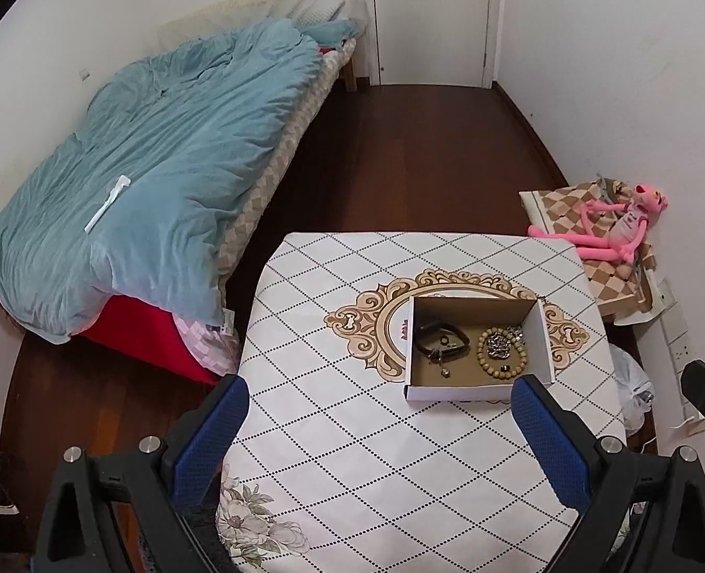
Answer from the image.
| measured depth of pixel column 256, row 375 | 43.7 centimeters. |
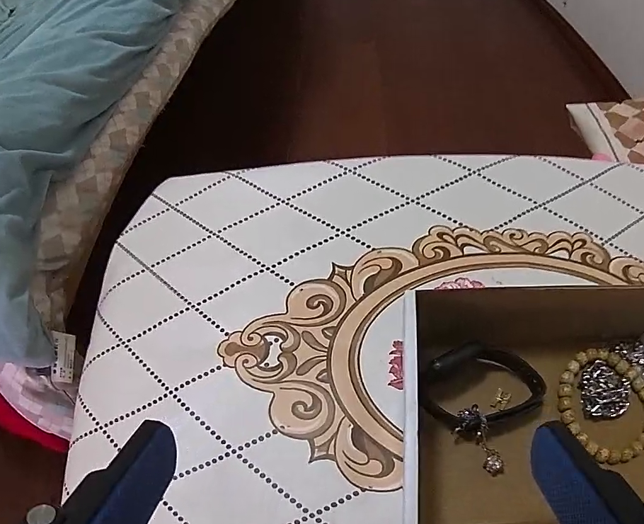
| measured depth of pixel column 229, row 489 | 23.3 centimeters. |
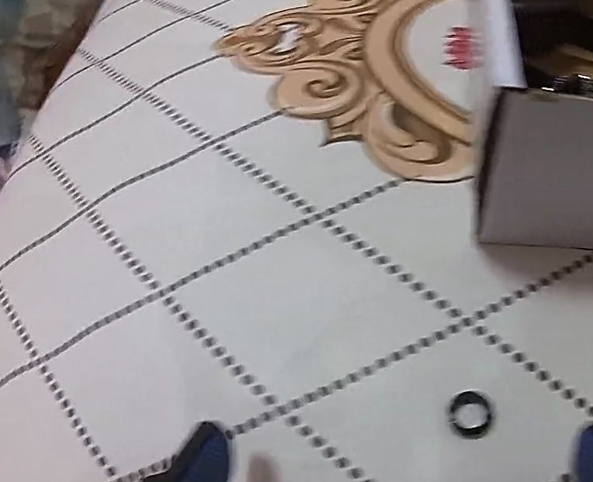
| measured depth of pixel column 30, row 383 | 16.3 centimeters. |
